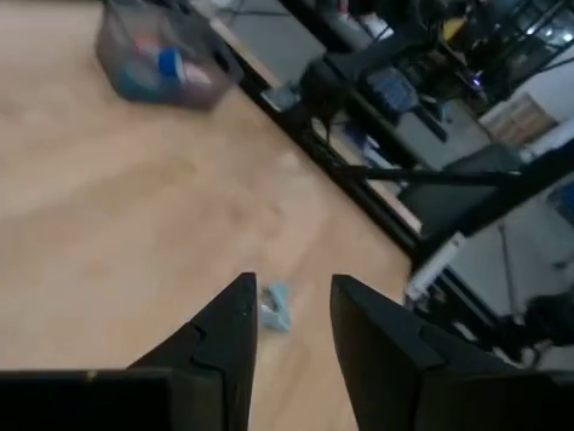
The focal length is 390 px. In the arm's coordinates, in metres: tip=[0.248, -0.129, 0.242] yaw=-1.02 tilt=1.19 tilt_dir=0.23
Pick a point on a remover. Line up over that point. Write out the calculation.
Remover: pixel (276, 309)
Going straight down, the gripper lands: below the picture
Error right in the picture ≈ 0.204 m
Error up in the picture ≈ 0.164 m
Picture right, in the arm's axes = (cos(yaw), sin(yaw)) = (cos(-1.02), sin(-1.02)) = (0.523, -0.852)
Picture up, in the arm's axes = (-sin(yaw), cos(yaw)) = (0.852, 0.523)
Move = error right × picture right + error up × picture up = 0.204 × (0.523, -0.852) + 0.164 × (0.852, 0.523) = (0.246, -0.088) m
Goal = tip + move = (0.248, -0.129) + (0.246, -0.088) = (0.494, -0.217) m
Distance to move = √(0.246² + (-0.088)²) = 0.261 m
Lined up to begin with (within 0.02 m)? 0.261 ≥ 0.02, so no
